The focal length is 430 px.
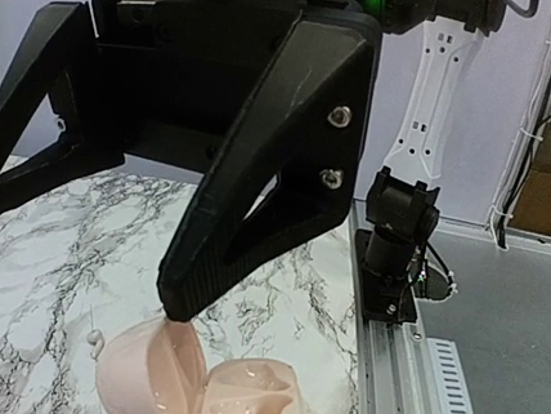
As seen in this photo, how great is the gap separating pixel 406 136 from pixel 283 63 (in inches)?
15.99

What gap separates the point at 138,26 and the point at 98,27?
18 mm

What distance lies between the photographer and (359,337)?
0.465 meters

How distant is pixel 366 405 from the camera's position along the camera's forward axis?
1.248 feet

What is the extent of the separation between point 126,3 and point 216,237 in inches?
4.13

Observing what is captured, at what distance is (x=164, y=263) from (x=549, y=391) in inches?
20.63

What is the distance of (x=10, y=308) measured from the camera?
0.405 metres

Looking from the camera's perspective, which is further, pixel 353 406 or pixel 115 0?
pixel 353 406

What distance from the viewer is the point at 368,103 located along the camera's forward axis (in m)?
0.114

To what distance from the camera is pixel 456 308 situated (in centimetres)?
53.5

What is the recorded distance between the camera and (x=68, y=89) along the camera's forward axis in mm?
135

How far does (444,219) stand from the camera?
760 millimetres

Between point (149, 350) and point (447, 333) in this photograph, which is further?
point (447, 333)

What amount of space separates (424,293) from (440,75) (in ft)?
0.931

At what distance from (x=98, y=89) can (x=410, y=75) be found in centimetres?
61.5

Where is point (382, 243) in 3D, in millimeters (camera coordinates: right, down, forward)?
(135, 45, 534)

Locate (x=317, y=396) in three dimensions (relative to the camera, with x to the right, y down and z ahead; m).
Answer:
(0.041, 0.177, 0.380)

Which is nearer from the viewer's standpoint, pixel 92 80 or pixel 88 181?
pixel 92 80

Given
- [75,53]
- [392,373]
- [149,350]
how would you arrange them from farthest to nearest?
[392,373], [75,53], [149,350]

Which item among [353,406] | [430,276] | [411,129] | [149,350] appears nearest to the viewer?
[149,350]

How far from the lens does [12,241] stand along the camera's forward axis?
1.663 feet

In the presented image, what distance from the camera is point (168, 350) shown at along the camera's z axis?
7.5 cm

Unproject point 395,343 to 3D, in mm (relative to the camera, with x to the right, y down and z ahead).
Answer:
(138, 154, 466)
